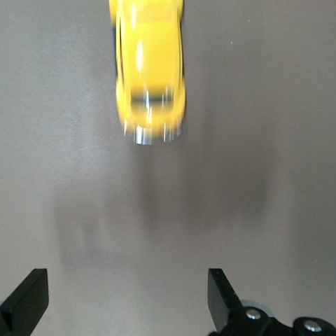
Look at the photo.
Query: Along the gripper's pointing direction, how far is the fingertip plane from the car at pixel (148, 76), in centimeters?
Result: Roughly 1.0 centimeters
Query: You're looking through the wrist camera. How would you move to aim straight at the car at pixel (148, 76), in centimeters?
Result: Right: 1.2 centimeters, up: 11.9 centimeters
